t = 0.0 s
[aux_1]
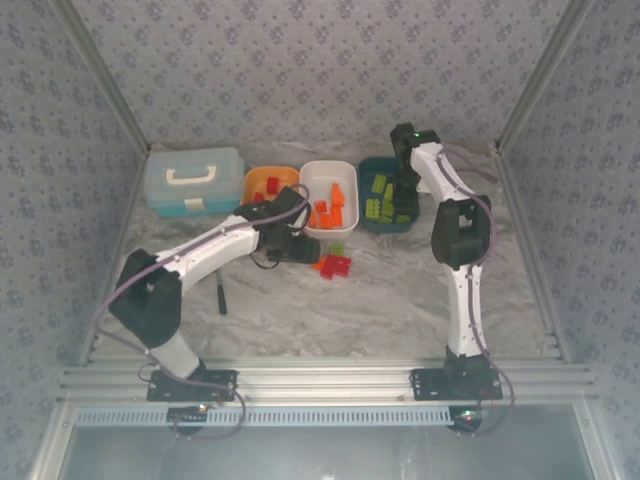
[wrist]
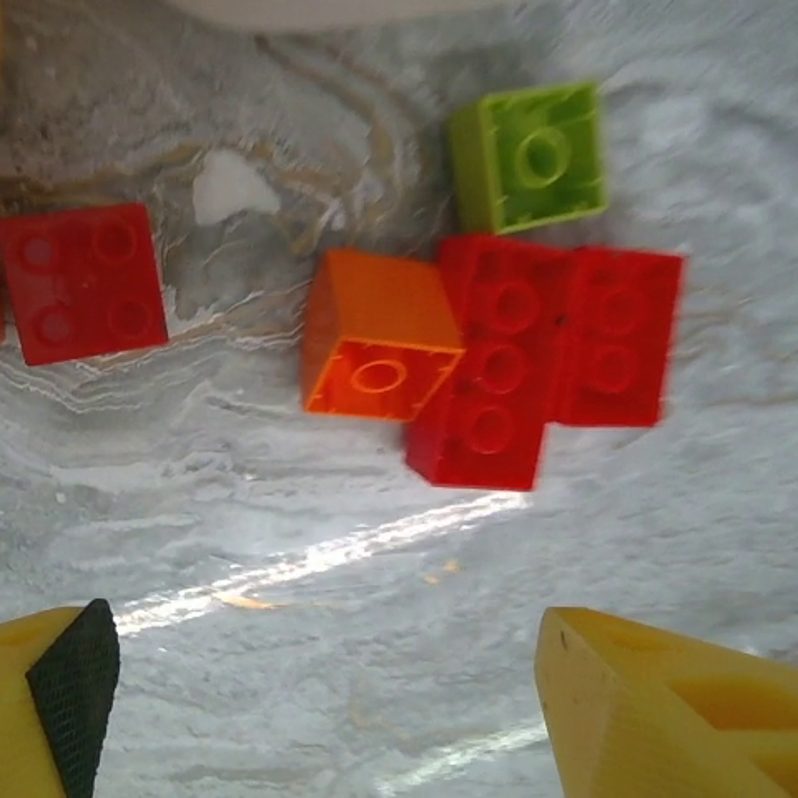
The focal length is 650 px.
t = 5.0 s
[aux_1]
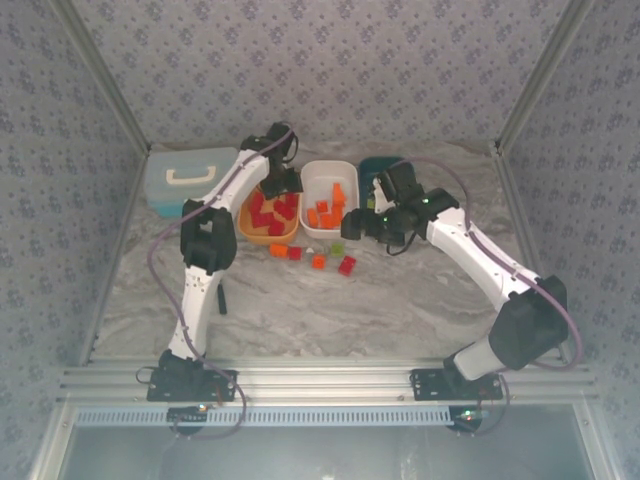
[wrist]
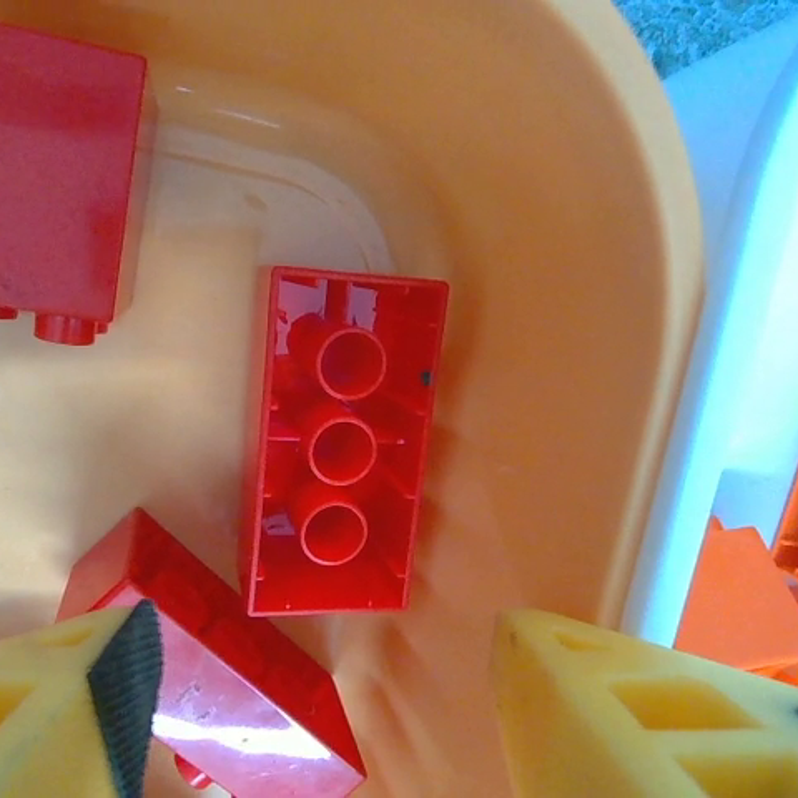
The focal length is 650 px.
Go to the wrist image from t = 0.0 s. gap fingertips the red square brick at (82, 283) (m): 0.09
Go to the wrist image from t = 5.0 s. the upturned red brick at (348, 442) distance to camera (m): 0.12
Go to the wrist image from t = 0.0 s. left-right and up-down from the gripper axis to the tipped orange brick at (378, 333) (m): right by 0.01; up by 0.02
